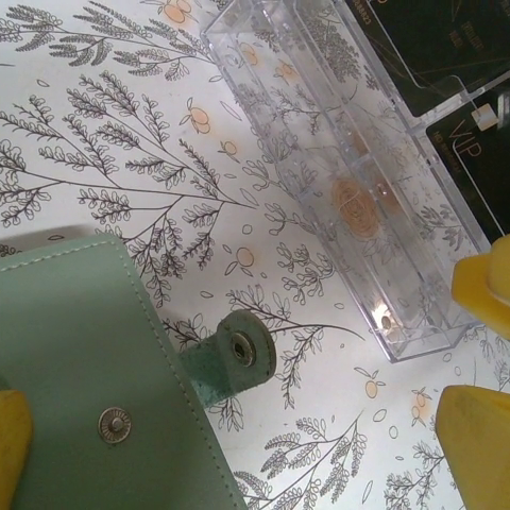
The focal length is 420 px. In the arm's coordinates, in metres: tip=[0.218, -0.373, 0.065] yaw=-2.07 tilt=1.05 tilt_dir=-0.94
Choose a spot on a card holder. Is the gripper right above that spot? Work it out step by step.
Card holder: at (21, 340)
Going straight down, the gripper lands at: (176, 415)
Gap right in the image ≈ -0.042 m
Gap up in the image ≈ 0.016 m
Image right, in the arm's axes = (cos(yaw), sin(yaw)) = (cos(-2.07), sin(-2.07)) = (-0.479, -0.878)
Image up, in the arm's axes = (-sin(yaw), cos(yaw)) = (0.878, -0.479)
Move = gap right × image right + gap up × image up = -0.042 × (-0.479, -0.878) + 0.016 × (0.878, -0.479) = (0.034, 0.029) m
New position = tip + move = (0.218, -0.373) + (0.034, 0.029) = (0.252, -0.344) m
Length of the move = √(0.034² + 0.029²) = 0.045 m
Lined up (within 0.02 m)? 0.045 ≥ 0.02, so no
